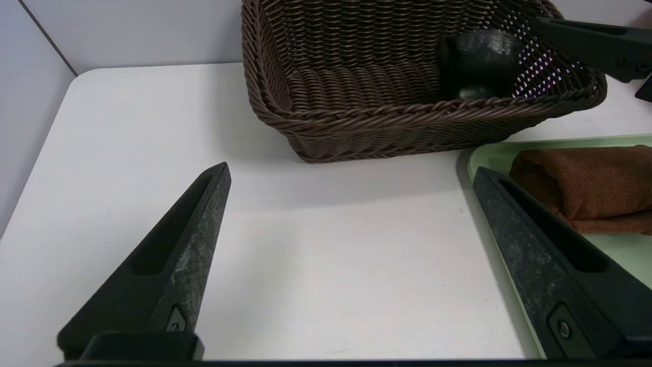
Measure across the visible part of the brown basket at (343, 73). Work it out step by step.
True span ~ 28.8 cm
Edges: (246, 81), (605, 81)
Span in the image = 605 - 246 = 359 px
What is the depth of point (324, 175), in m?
0.326
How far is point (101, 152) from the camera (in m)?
0.331
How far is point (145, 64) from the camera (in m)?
0.402
